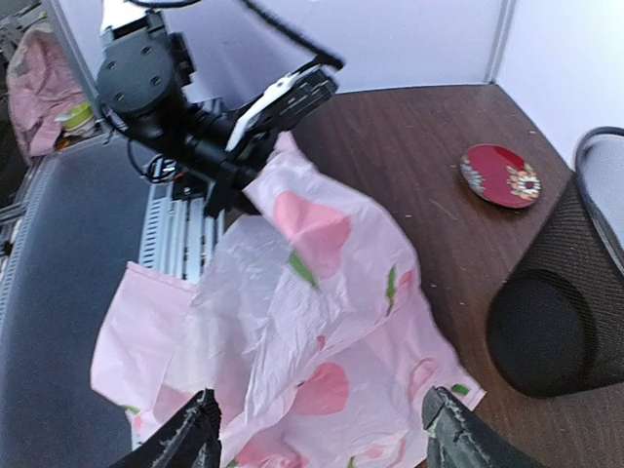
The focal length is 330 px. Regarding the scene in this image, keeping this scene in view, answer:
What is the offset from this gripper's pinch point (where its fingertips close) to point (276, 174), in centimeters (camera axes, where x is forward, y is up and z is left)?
(14.7, 9.7, 3.1)

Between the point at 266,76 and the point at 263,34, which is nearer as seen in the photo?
the point at 263,34

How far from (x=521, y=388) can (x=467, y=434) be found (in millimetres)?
383

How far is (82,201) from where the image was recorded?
0.568 metres

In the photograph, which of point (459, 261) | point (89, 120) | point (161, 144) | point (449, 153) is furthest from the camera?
point (89, 120)

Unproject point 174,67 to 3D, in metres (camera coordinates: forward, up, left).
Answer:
(0.196, 0.113, 0.099)

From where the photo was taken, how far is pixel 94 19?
0.485 meters

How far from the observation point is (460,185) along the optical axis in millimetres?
535

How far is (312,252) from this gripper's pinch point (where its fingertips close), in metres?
0.128

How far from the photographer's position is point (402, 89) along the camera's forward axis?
0.714 metres

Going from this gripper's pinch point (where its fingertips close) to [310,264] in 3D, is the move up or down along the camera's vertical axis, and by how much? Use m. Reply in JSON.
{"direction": "up", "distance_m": 0.033}

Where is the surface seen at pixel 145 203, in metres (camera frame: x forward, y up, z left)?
(0.552, 0.052, 0.314)

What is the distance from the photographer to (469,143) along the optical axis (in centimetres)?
59.6

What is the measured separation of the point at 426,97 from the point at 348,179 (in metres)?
0.327

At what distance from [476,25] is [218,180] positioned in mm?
778

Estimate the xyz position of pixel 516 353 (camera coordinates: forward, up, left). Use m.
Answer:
(0.356, -0.158, -0.259)

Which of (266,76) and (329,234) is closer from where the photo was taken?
(329,234)

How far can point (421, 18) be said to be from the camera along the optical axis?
0.628 meters

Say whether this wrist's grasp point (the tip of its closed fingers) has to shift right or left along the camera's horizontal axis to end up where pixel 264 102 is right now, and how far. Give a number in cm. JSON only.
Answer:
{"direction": "left", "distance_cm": 4.0}

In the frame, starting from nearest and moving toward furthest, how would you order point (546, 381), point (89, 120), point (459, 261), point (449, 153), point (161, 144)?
point (161, 144) → point (546, 381) → point (459, 261) → point (449, 153) → point (89, 120)

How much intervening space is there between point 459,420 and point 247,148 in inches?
9.11

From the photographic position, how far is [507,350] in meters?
0.363

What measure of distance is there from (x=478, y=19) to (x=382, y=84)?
30.8cm

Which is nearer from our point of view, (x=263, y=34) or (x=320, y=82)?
(x=320, y=82)

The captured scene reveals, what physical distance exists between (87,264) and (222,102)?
1.593 ft

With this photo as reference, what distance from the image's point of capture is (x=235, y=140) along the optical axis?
0.803 ft

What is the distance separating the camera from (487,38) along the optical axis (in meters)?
0.676
